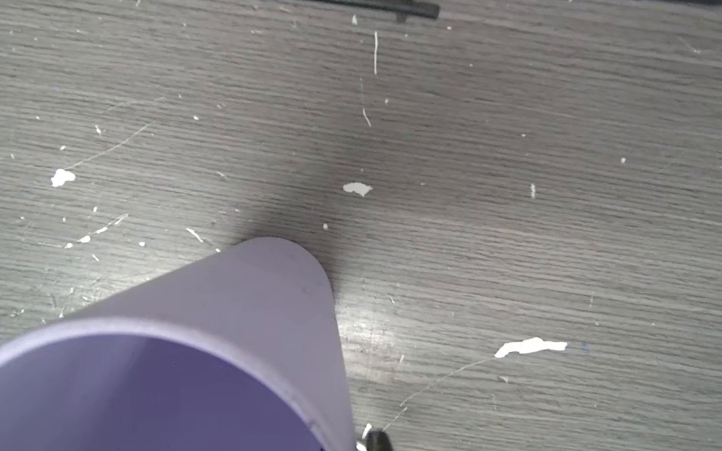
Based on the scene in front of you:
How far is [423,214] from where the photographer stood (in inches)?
7.77

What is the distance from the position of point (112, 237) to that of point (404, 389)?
15.6 cm

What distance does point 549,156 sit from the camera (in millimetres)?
194

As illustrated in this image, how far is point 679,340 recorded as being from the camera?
0.210 meters

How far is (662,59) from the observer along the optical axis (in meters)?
0.187

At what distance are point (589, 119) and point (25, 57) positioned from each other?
0.254 metres

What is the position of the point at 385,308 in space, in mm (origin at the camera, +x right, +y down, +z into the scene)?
(11, 38, 205)

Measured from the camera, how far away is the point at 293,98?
0.615 feet

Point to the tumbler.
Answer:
(169,384)

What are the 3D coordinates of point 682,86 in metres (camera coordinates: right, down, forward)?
(0.144, -0.058, 0.189)

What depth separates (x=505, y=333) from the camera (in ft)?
0.683

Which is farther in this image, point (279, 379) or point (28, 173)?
point (28, 173)

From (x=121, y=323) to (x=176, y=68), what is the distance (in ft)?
0.481

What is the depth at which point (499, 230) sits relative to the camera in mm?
199

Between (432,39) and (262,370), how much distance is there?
0.159 metres

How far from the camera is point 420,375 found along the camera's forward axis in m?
0.211
